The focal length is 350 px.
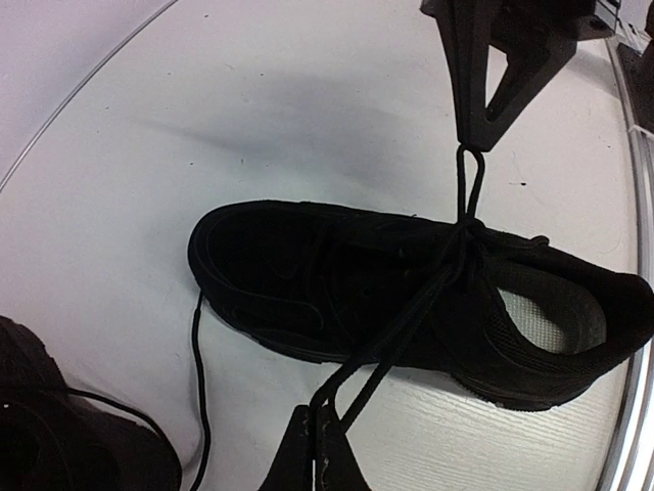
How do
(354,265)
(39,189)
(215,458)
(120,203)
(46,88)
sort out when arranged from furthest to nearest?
(46,88) → (39,189) → (120,203) → (215,458) → (354,265)

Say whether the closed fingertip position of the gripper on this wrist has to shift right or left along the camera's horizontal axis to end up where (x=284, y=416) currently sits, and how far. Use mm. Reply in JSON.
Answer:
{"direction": "left", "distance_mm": 22}

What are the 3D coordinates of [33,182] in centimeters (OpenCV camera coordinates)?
(-35.3, -7.0, 32.8)

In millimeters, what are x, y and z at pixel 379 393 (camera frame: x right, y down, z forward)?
(40, 100, 210)

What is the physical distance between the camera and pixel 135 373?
0.227 meters

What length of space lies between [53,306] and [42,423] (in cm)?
15.7

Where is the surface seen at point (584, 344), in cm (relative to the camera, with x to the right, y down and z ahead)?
(15.6, 6.2, 15.7)

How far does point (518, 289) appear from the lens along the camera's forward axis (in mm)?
180

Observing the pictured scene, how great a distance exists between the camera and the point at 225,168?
29.8 cm

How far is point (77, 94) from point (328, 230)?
461mm

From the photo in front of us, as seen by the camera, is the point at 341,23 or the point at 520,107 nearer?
the point at 520,107

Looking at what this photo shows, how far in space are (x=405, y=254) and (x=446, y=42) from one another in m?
0.108

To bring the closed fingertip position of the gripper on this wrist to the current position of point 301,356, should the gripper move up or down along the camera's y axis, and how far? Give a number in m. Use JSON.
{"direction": "down", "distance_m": 0.025}

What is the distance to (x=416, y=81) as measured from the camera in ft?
1.076

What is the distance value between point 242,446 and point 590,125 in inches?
17.75

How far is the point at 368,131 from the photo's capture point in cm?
30.2

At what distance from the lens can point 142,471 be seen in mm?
160

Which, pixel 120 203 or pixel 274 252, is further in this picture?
pixel 120 203

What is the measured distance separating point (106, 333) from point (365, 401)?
20.8cm

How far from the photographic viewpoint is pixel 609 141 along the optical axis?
0.281 metres

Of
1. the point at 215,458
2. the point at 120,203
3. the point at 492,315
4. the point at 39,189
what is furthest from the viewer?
the point at 39,189

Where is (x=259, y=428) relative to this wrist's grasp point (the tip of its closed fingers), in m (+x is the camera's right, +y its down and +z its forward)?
(-0.040, 0.073, 0.112)

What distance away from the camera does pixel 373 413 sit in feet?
0.671

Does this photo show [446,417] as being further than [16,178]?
No

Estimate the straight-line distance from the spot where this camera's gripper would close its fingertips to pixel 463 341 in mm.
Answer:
77

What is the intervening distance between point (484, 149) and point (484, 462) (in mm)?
197

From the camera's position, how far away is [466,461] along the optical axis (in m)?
0.183
